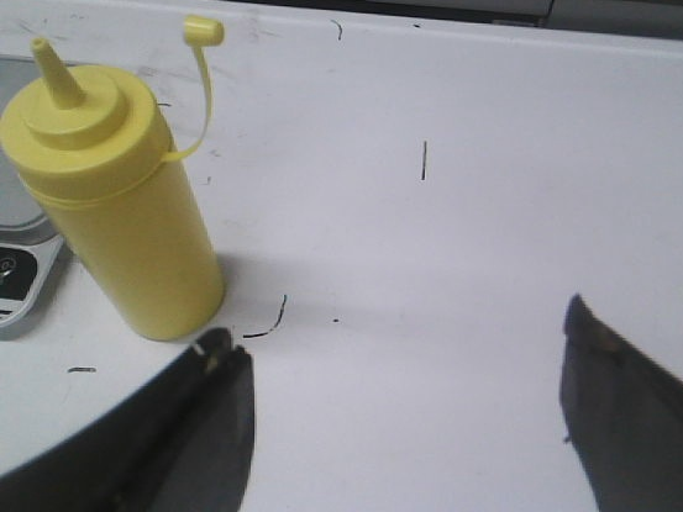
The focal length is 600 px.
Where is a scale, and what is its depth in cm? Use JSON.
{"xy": [31, 243], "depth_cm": 36.6}
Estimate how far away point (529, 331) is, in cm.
37.0
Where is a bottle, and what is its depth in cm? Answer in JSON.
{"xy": [87, 138], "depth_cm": 23.1}
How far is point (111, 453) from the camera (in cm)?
7.3
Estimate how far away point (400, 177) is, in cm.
43.7
